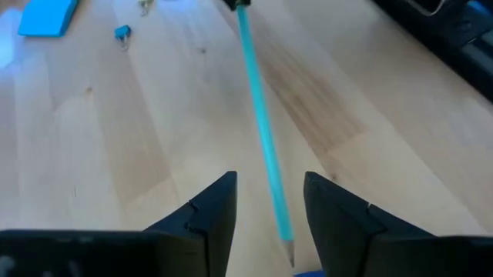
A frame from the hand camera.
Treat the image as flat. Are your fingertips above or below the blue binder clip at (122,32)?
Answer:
The fingertips appear below the blue binder clip at (122,32) in the image.
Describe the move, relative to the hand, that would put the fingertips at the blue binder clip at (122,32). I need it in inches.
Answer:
5.4 inches to the left, 2.9 inches up and 6.7 inches forward in the hand's frame.
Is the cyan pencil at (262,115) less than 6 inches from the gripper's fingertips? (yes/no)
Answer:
yes
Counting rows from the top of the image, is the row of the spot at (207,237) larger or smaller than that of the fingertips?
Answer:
The row number is larger for the spot at (207,237).
